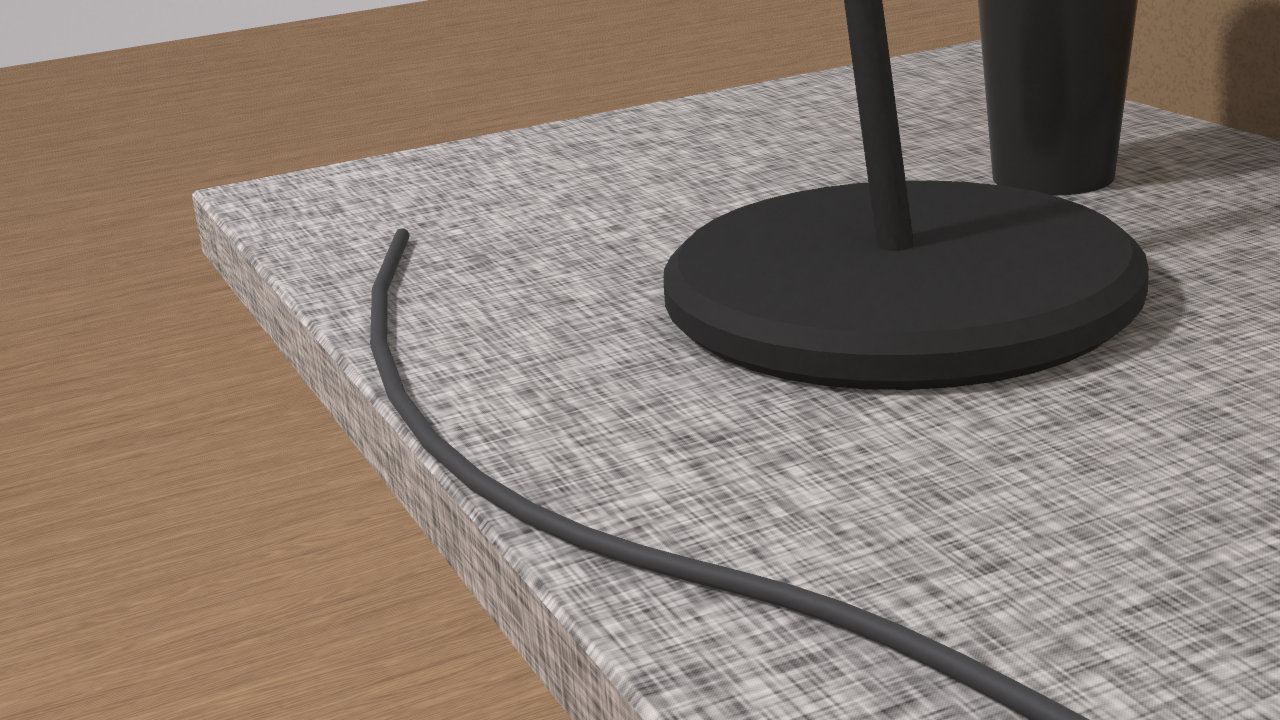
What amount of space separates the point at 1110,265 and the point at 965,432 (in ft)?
0.307

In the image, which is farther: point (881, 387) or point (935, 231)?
point (935, 231)

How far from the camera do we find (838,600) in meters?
0.374

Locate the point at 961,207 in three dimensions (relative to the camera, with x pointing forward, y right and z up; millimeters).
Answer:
(577, 110, 52)

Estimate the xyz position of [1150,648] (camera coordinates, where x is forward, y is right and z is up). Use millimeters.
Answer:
(357, 108, -61)

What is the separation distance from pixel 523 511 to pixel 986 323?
0.147 metres

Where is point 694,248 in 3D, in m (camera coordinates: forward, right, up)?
(0.559, 0.018, 0.037)

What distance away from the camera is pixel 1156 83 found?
2.416ft

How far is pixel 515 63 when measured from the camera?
13.575ft

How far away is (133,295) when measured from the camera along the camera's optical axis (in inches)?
109.12

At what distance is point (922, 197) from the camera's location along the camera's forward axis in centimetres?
59.0

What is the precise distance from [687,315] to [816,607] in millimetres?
163

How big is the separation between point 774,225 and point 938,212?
56 mm

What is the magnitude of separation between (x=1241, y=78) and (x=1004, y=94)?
0.126 metres

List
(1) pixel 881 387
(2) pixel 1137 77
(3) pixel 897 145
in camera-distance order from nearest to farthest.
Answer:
(1) pixel 881 387 → (3) pixel 897 145 → (2) pixel 1137 77

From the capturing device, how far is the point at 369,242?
2.123ft

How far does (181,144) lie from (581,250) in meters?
3.210

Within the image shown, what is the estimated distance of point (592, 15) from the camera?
15.124ft

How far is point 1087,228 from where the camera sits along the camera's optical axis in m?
0.548

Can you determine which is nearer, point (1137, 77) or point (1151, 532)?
point (1151, 532)

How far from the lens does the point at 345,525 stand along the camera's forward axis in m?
1.974

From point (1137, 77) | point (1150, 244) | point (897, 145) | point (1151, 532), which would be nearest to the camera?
point (1151, 532)
